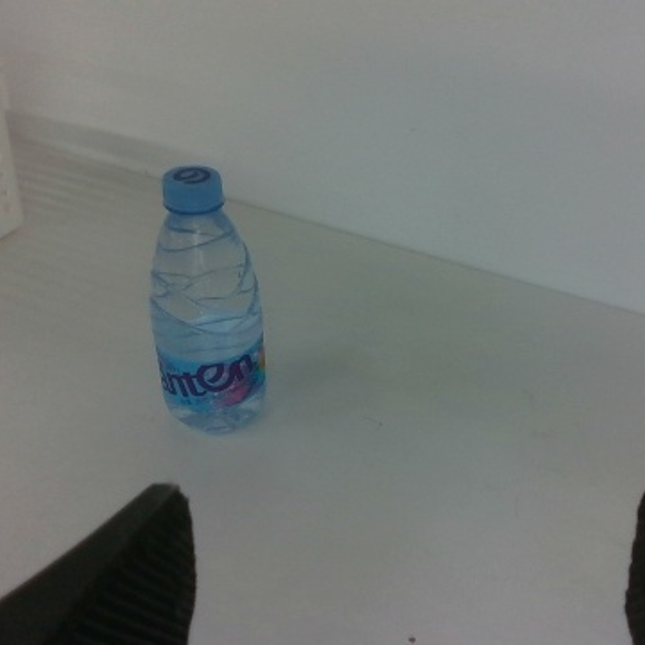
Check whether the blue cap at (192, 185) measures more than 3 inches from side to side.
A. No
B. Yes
A.

